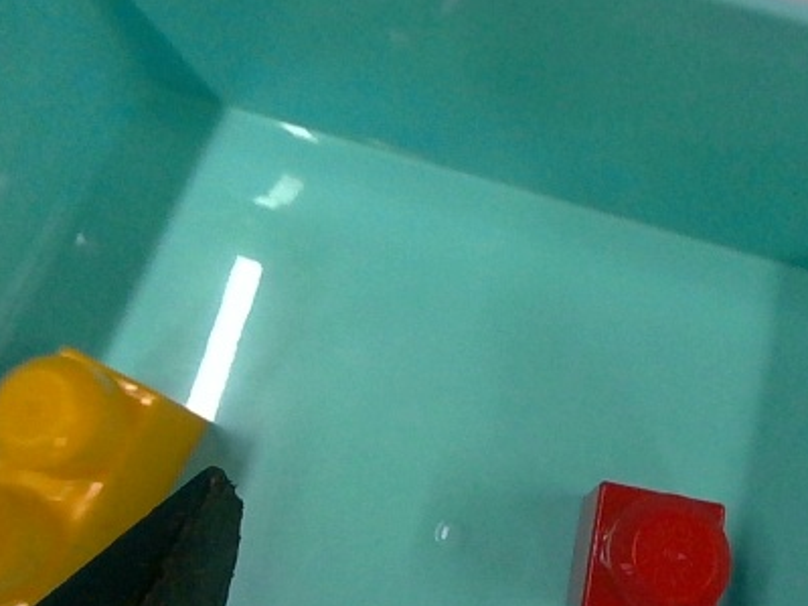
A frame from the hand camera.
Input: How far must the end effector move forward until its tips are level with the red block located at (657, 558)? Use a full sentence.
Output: Only counting the approach direction, the red block located at (657, 558) is forward of the fingertip plane by 4.8 centimeters.
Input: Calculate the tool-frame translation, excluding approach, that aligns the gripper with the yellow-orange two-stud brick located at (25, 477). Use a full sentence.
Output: Move the gripper 11.9 centimeters to the left and 6.1 centimeters down.
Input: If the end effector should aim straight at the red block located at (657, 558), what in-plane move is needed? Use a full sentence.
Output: Relative to where the gripper currently aims, the red block located at (657, 558) lies 2.6 centimeters to the right and 6.7 centimeters down.
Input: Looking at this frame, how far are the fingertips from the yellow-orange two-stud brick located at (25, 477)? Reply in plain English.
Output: Distance from the fingertips to the yellow-orange two-stud brick located at (25, 477): 14.8 centimeters.
